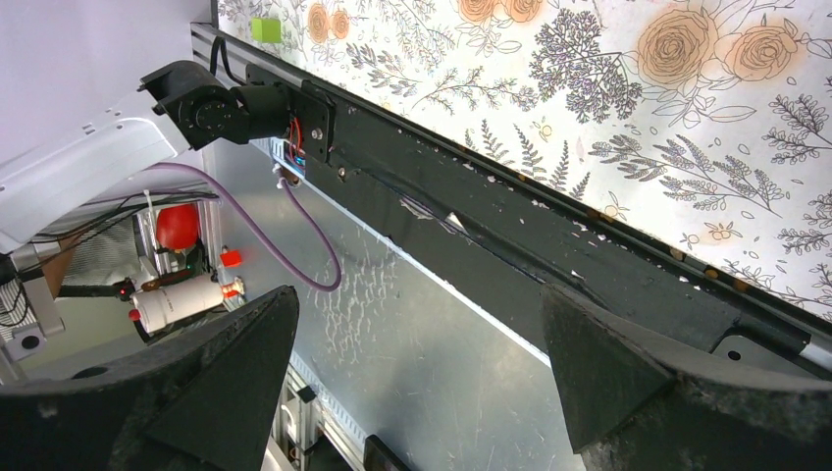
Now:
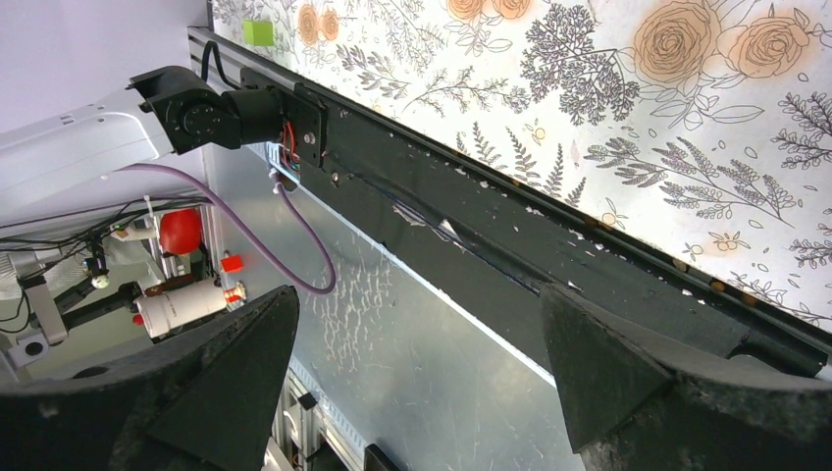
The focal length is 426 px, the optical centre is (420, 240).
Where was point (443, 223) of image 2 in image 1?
[450, 216]
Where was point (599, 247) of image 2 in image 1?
[602, 238]
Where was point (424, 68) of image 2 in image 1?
[434, 67]
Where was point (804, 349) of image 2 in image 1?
[789, 330]
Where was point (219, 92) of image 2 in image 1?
[228, 87]
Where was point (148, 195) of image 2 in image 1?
[148, 190]
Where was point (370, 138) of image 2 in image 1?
[378, 134]
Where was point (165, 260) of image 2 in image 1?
[158, 256]
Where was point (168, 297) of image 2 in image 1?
[164, 292]
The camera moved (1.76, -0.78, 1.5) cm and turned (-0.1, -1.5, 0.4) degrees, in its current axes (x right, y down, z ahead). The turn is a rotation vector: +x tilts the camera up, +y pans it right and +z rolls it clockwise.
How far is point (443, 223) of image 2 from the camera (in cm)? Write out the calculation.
Same point in image 1: (450, 216)
Lens distortion: small
Without the rotation = (450, 216) rotated by (0.1, 1.5, -0.4) degrees = (461, 215)
Parallax in x = 461 - 443 = 18 px
Pixels from centre = 461 - 420 = 41 px
Depth = (focal length * move right - pixels from centre * move ahead) / parallax = (426 * 1.76 - 41 * 1.5) / 18 = (749.76 - 61.5) / 18 = 688.26 / 18 = 38.2 cm
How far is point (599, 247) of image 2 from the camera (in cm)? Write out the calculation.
Same point in image 1: (602, 238)
Lens distortion: small
Without the rotation = (602, 238) rotated by (0.1, 1.5, -0.4) degrees = (615, 236)
Parallax in x = 615 - 599 = 16 px
Pixels from centre = 615 - 420 = 195 px
Depth = (focal length * move right - pixels from centre * move ahead) / parallax = (426 * 1.76 - 195 * 1.5) / 16 = (749.76 - 292.5) / 16 = 457.26 / 16 = 28.6 cm
